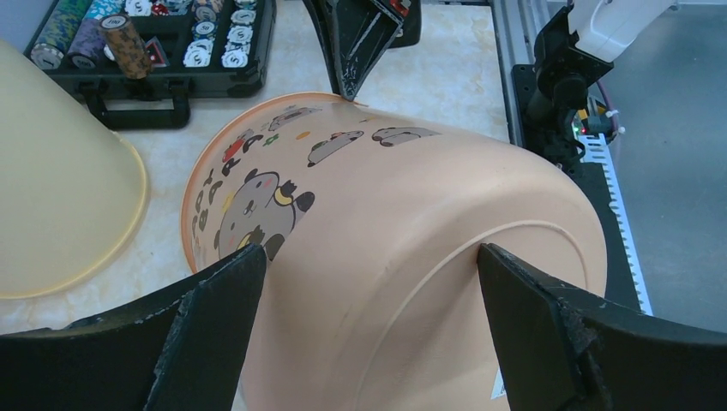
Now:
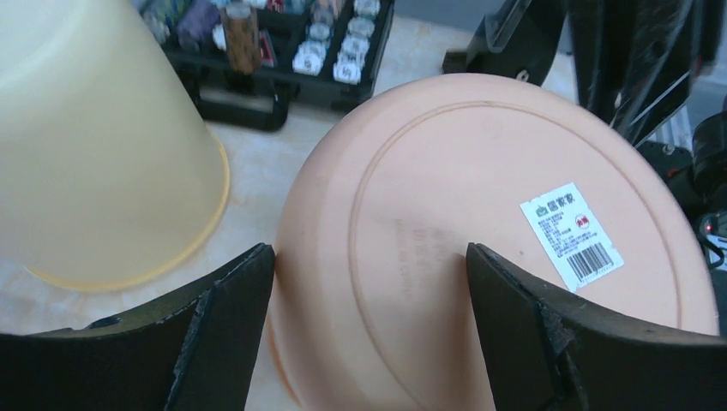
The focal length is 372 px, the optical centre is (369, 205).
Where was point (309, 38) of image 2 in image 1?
[197, 36]
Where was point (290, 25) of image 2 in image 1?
[175, 27]
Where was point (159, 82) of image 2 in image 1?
[36, 95]
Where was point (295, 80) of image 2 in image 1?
[187, 76]
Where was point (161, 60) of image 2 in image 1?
[37, 76]
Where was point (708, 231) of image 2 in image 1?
[573, 131]
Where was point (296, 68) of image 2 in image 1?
[187, 65]
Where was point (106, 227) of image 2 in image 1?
[23, 230]
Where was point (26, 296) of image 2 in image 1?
out of view
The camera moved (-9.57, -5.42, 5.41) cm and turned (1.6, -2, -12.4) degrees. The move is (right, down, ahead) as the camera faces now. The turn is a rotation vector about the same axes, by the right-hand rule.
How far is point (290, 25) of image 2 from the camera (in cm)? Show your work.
Same point in image 1: (175, 27)
Lens distortion: small
Corrected for the turn = (175, 27) rotated by (-1.6, 2, 12.4) degrees = (234, 7)
Disparity in x = 234 - 290 = -56 px
Pixels from centre = 234 - 369 = -135 px
Depth = (focal length * move right - pixels from centre * move ahead) / disparity = (372 * (-9.57) - (-135) * 5.41) / (-56) = (-3560.04 - (-730.35)) / (-56) = -2829.69 / (-56) = 50.5 cm
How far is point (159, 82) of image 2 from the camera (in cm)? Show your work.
Same point in image 1: (36, 95)
Lens distortion: small
Corrected for the turn = (36, 95) rotated by (-1.6, 2, 12.4) degrees = (90, 44)
Disparity in x = 90 - 159 = -69 px
Pixels from centre = 90 - 369 = -279 px
Depth = (focal length * move right - pixels from centre * move ahead) / disparity = (372 * (-9.57) - (-279) * 5.41) / (-69) = (-3560.04 - (-1509.39)) / (-69) = -2050.65 / (-69) = 29.7 cm
